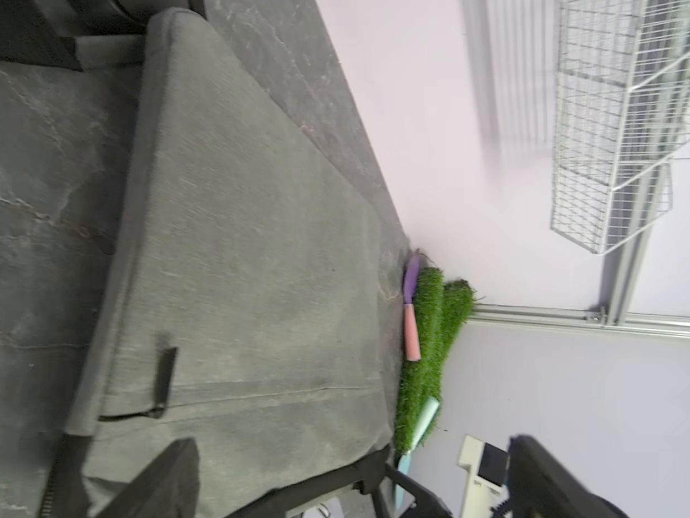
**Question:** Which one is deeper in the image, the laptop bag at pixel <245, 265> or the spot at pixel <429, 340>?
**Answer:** The spot at pixel <429, 340> is the farther one.

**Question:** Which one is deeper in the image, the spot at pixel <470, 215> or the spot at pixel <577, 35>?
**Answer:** The spot at pixel <470, 215> is the farther one.

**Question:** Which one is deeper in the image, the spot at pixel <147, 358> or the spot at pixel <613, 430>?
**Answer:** The spot at pixel <613, 430> is the farther one.

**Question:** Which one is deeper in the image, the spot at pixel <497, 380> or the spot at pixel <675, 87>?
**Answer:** The spot at pixel <497, 380> is the farther one.

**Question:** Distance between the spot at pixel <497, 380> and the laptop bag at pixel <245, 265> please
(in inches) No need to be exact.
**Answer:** ~31 inches

